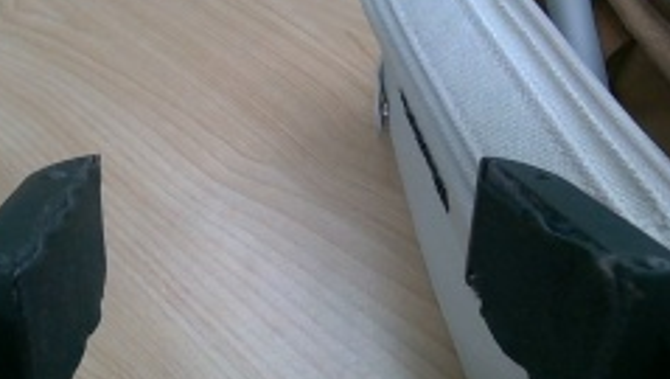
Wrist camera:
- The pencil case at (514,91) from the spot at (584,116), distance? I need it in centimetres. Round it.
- It's about 2 centimetres.
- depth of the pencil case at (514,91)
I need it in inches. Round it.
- The camera is 6 inches from the pencil case at (514,91).
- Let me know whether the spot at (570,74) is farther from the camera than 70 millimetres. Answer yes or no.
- Yes
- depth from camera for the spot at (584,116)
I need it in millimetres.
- 133 millimetres or so.
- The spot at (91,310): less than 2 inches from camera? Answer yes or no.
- No
